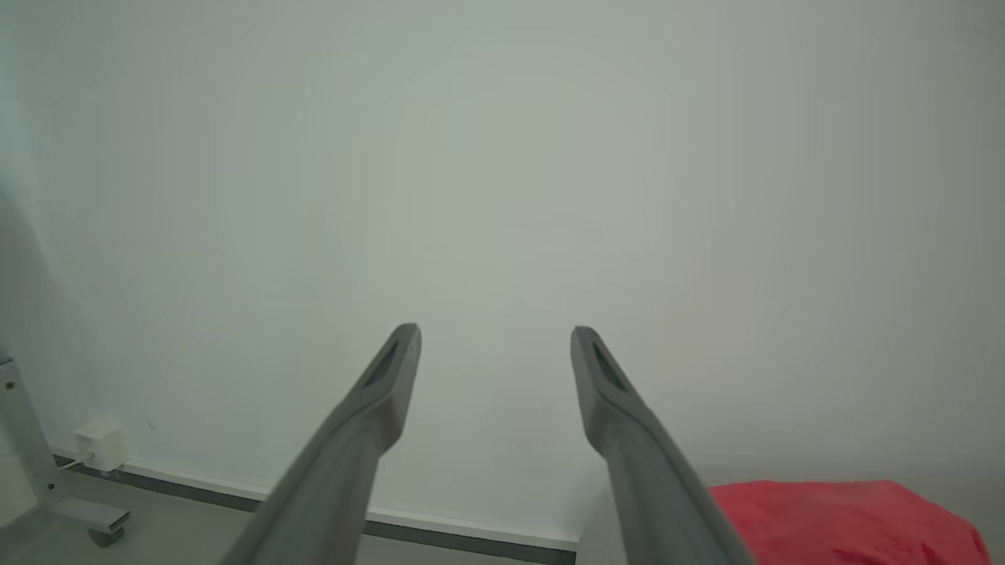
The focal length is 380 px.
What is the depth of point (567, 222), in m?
0.513
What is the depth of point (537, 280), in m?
0.543
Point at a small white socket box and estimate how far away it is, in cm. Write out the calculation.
Pixel: (101, 446)
Edges: (98, 418), (104, 476)
Size in pixels = √((104 − 98)² + (476 − 418)²) = 58 px
Physical size ≈ 12.6 cm
Distance from the camera = focal length × physical size ÷ size in pixels = 380 × 12.6 ÷ 58 = 82.6 cm
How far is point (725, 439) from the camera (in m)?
0.558
